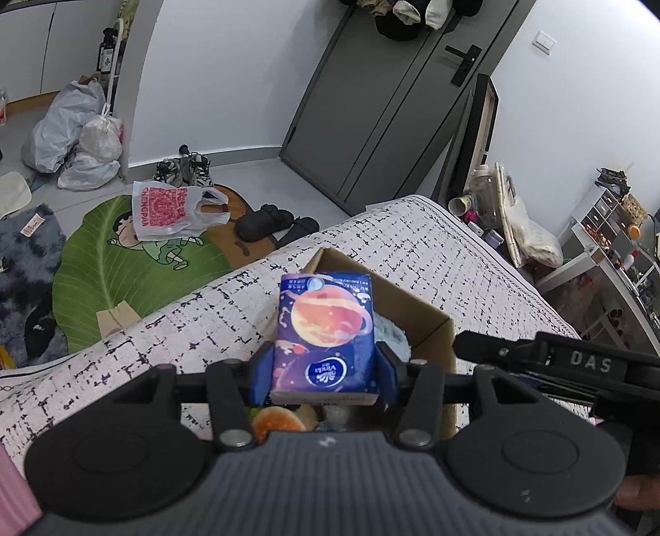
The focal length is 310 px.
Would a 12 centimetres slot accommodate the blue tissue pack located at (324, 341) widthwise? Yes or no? yes
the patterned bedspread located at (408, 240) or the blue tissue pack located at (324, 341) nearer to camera the blue tissue pack
